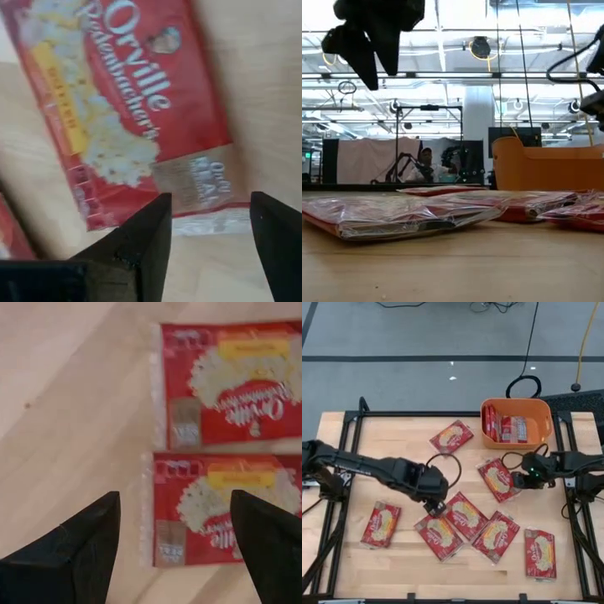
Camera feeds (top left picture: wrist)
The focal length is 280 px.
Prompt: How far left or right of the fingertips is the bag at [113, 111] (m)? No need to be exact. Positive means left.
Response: 0.05

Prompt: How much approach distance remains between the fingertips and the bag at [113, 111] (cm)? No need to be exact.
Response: 4

